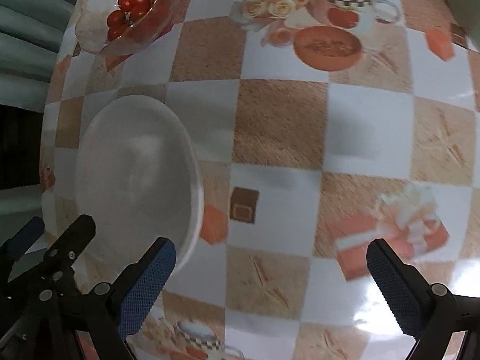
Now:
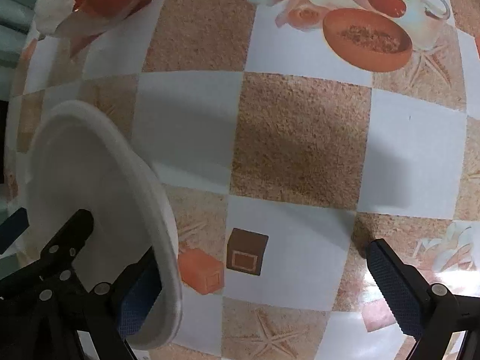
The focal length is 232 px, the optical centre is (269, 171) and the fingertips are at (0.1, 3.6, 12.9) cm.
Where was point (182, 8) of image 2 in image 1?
[195, 34]
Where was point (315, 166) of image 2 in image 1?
[290, 139]
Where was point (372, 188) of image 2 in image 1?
[333, 154]
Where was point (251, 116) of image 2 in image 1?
[245, 108]
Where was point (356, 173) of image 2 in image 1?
[320, 143]
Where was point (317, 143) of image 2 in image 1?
[290, 124]
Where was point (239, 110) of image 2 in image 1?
[237, 105]
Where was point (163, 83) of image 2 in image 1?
[185, 89]
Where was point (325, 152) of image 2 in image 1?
[296, 130]
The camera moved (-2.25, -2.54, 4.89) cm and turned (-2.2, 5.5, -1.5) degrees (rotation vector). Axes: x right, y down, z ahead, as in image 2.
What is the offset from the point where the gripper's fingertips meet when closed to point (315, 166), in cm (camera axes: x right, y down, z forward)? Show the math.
Match in image 1: (290, 139)
Lens distortion: small
Without the rotation = (290, 139) rotated by (2.2, -5.5, 1.5) degrees = (269, 130)
Disparity in x = 269 - 315 = -46 px
Pixels from centre = 269 - 269 = 0 px
Depth = (focal length × move right - pixels from centre × move ahead) / disparity = (232 × (-2.25) - 0 × 4.89) / (-46) = (-522 - 0) / (-46) = -522 / (-46) = 11.3 cm
Right of the camera = (x - centre x) × depth / focal length = (315 - 269) × 11.3 / 232 = 2.2 cm
Down from the camera = (y - centre y) × depth / focal length = (166 - 171) × 11.3 / 232 = -0.2 cm
From the fingertips = (right, down, depth) - fingertips = (2.2, -0.2, 11.3) - (0.1, 3.6, 12.9) = (2.1, -3.8, -1.6) cm
Is that point where the fingertips would close? no
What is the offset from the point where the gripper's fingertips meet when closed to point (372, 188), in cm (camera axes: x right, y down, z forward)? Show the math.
Match in image 1: (333, 154)
Lens distortion: small
Without the rotation = (333, 154) rotated by (2.2, -5.5, 1.5) degrees = (310, 147)
Disparity in x = 310 - 372 = -62 px
Pixels from centre = 310 - 269 = 41 px
Depth = (focal length × move right - pixels from centre × move ahead) / disparity = (232 × (-2.25) - 41 × 4.89) / (-62) = (-522 - 200.49) / (-62) = -722.49 / (-62) = 11.7 cm
Right of the camera ≈ 5.5 cm
Down from the camera ≈ 0.9 cm
From the fingertips = (right, down, depth) - fingertips = (5.5, 0.9, 11.7) - (0.1, 3.6, 12.9) = (5.4, -2.7, -1.2) cm
Is that point where the fingertips would close? no
